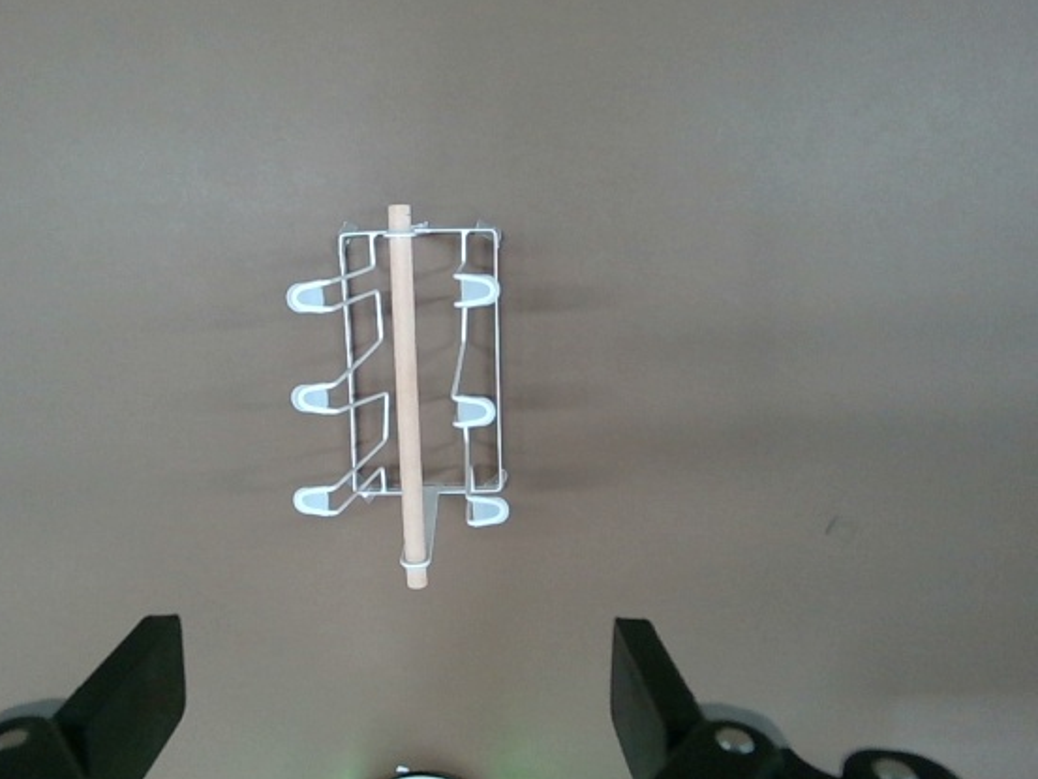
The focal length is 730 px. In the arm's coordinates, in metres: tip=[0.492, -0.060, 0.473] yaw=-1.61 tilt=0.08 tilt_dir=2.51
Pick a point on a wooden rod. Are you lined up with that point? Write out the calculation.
Wooden rod: pixel (396, 214)
Going straight down, the gripper lands at: (456, 374)
Error right in the picture ≈ -0.028 m
Error up in the picture ≈ 0.122 m
Picture right, in the arm's axes = (cos(yaw), sin(yaw)) = (cos(-1.61), sin(-1.61)) = (-0.039, -0.999)
Picture up, in the arm's axes = (-sin(yaw), cos(yaw)) = (0.999, -0.039)
Move = error right · picture right + error up · picture up = -0.028 · (-0.039, -0.999) + 0.122 · (0.999, -0.039) = (0.123, 0.023) m
Goal = tip + move = (0.492, -0.060) + (0.123, 0.023) = (0.615, -0.037) m
Distance to move = √(0.123² + 0.023²) = 0.125 m
Lined up (within 0.02 m)? 0.125 ≥ 0.02, so no
